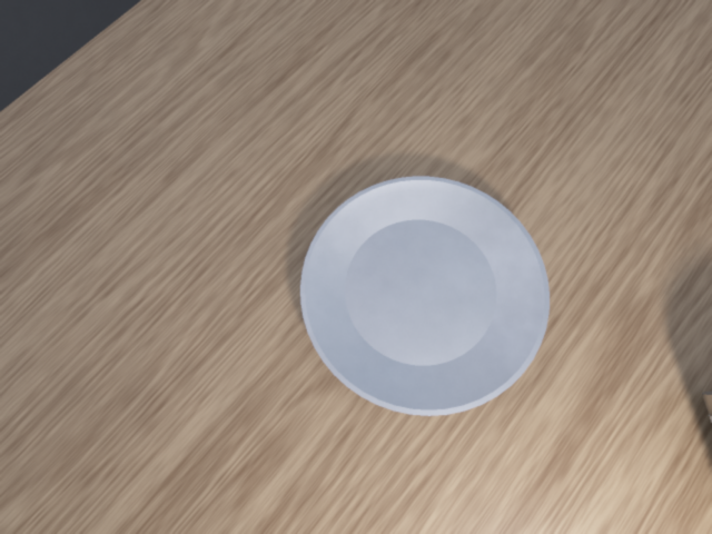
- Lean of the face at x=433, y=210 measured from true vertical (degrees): 67
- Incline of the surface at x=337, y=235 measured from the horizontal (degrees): 26
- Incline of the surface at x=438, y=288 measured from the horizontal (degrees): 0
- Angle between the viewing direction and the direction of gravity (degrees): 18
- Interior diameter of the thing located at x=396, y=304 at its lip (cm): 20
